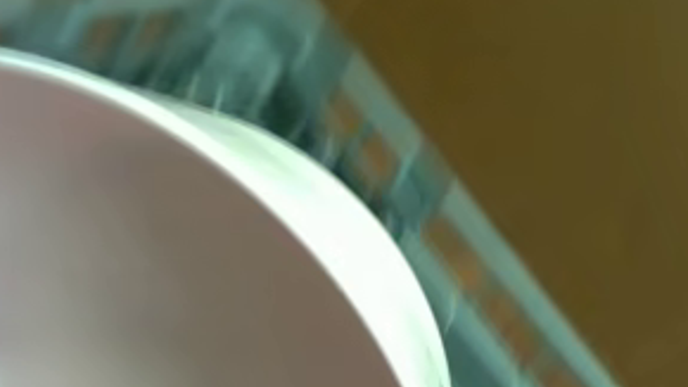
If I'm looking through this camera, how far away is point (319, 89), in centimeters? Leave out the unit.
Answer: 47.0
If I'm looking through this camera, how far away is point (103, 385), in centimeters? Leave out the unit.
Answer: 15.1
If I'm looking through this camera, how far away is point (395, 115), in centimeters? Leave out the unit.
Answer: 45.6
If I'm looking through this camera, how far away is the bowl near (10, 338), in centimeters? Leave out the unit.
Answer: 14.8
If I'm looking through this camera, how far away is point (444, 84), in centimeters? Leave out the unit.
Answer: 61.4
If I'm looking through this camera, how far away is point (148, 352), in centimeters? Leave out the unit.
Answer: 15.1
